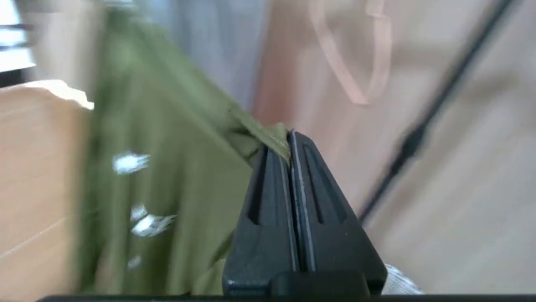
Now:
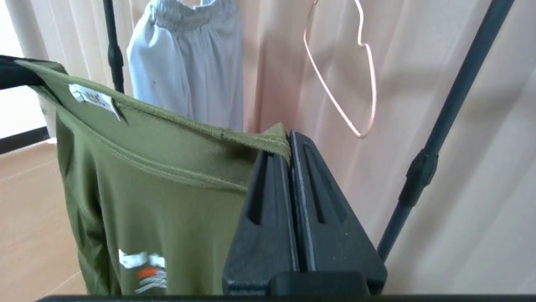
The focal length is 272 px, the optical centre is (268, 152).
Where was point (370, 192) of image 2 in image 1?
[358, 161]
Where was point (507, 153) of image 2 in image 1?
[491, 134]
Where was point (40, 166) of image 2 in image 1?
[24, 110]
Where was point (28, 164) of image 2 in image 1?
[11, 106]
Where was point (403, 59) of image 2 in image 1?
[409, 33]
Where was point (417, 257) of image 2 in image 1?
[393, 223]
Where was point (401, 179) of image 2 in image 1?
[389, 151]
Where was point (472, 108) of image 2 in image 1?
[467, 89]
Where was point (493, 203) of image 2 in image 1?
[469, 180]
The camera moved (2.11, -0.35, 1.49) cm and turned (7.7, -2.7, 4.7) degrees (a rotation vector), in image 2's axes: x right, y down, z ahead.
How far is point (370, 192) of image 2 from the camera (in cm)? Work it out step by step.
Same point in image 1: (358, 161)
Lens distortion: small
Corrected for the turn = (358, 161) rotated by (-7.7, 2.7, -4.7) degrees = (376, 190)
Disparity in x = 376 - 370 = 6 px, too small to triangulate
Estimated depth ~ 69.0 cm
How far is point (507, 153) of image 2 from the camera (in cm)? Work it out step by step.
Same point in image 1: (491, 134)
Lens distortion: small
Corrected for the turn = (491, 134) rotated by (-7.7, 2.7, -4.7) degrees = (511, 151)
Disparity in x = 511 - 507 = 4 px, too small to triangulate
Estimated depth ~ 52.1 cm
